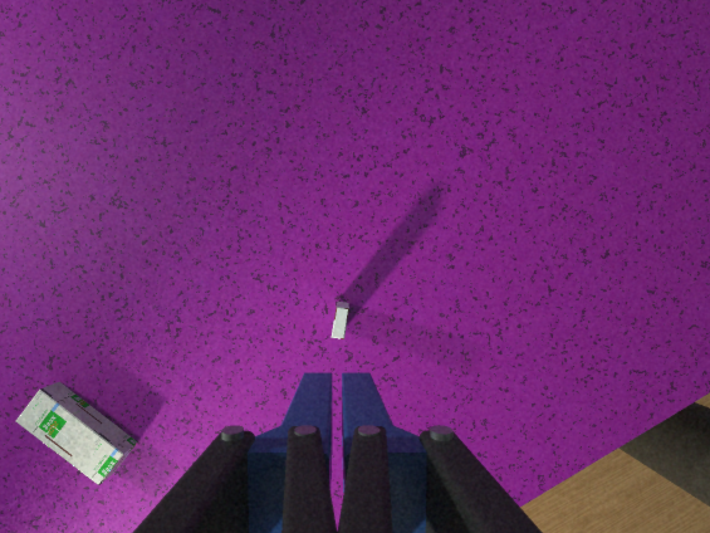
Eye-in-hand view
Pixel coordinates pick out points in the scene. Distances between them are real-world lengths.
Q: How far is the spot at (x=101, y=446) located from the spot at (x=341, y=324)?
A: roughly 21.7 cm
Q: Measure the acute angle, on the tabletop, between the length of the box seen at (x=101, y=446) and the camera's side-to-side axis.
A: roughly 38 degrees
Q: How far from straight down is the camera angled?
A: roughly 2 degrees
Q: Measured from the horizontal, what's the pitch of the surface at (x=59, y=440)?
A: roughly 0 degrees
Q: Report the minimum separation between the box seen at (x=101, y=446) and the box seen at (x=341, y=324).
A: roughly 19.3 cm
